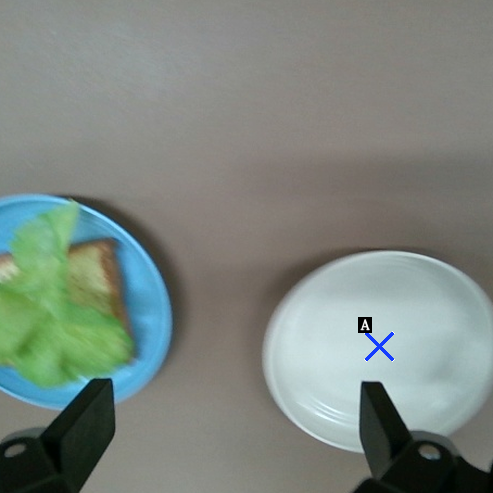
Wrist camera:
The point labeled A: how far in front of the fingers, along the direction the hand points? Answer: Around 8.0 inches.
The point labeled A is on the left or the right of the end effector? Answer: Right.
